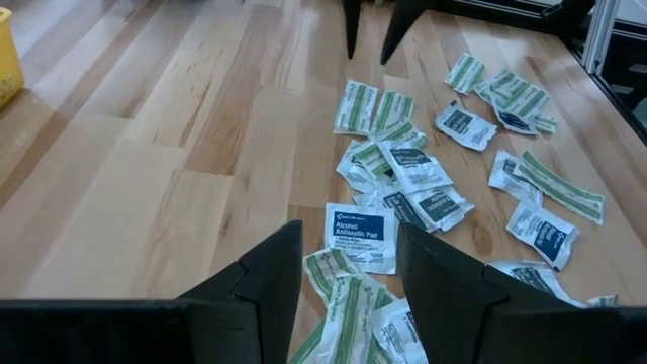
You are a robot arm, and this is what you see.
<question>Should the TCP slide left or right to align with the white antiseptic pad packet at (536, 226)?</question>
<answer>That's right.</answer>
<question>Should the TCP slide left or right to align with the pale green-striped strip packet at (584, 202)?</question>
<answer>That's right.</answer>
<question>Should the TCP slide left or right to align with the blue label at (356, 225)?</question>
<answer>That's right.</answer>
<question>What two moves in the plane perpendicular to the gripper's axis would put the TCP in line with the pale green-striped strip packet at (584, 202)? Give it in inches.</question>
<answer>The alignment correction needed for the pale green-striped strip packet at (584, 202) in the gripper frame is 9.0 inches to the right and 2.5 inches down.</answer>
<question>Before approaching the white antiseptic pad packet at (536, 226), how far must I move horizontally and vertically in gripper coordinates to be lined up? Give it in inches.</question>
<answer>To line the gripper up with the white antiseptic pad packet at (536, 226) in its own frame, it should move 6.5 inches to the right and 2.8 inches down.</answer>
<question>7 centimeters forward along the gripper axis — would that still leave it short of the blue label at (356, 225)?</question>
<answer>yes</answer>
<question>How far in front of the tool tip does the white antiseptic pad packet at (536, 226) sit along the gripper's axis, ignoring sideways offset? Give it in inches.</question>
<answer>The white antiseptic pad packet at (536, 226) is 5.7 inches ahead.</answer>
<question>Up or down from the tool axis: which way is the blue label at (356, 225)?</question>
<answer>To aim directly at the blue label at (356, 225), the end effector must shift, in its own frame, down.</answer>
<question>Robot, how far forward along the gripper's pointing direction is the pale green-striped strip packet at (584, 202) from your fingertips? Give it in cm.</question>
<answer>The pale green-striped strip packet at (584, 202): 18.1 centimeters.</answer>
